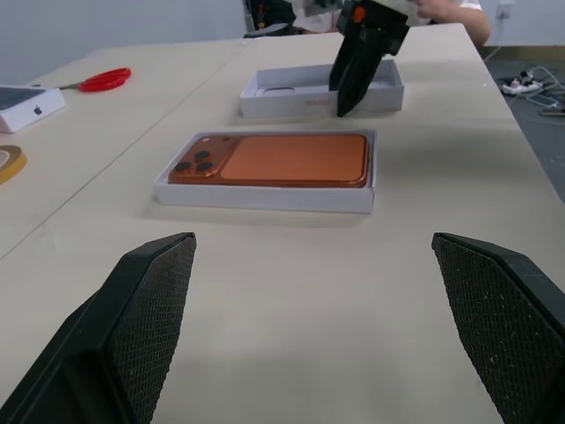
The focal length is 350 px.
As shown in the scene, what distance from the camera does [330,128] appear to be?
35.8cm

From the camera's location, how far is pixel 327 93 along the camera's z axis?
371 millimetres

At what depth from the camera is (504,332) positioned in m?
0.07

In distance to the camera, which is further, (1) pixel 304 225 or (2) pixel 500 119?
(2) pixel 500 119

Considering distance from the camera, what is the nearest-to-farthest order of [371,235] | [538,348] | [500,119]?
[538,348], [371,235], [500,119]

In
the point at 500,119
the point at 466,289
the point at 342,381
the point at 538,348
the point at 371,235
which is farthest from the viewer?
the point at 500,119

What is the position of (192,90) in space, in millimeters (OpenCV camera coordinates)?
(-132, -183, 508)

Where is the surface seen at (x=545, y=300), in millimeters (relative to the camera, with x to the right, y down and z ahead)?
(48, 16, 63)

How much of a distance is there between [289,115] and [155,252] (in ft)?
1.12

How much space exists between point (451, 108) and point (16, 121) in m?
0.55

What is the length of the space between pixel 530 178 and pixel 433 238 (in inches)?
8.48

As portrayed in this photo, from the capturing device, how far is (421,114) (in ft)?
1.18

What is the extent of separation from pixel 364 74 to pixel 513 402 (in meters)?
0.33

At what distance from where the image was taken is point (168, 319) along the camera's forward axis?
0.08m

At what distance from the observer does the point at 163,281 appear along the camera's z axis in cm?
7.8

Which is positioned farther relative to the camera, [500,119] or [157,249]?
[500,119]

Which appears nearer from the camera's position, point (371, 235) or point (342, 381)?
point (342, 381)

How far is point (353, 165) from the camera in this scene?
0.26 m

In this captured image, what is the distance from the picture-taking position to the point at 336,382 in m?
0.15

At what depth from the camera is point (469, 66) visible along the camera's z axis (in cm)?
45.2

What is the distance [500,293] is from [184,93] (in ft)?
1.67

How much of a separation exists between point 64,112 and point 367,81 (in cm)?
43.1

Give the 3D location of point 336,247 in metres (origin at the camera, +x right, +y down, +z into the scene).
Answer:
(0.035, 0.021, 0.227)
